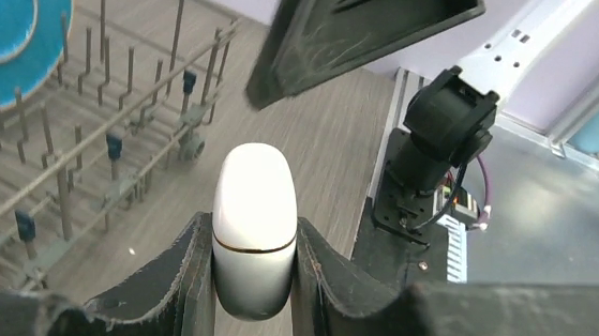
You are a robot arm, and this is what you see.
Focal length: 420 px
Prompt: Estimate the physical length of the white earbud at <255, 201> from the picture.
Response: about 5.1 centimetres

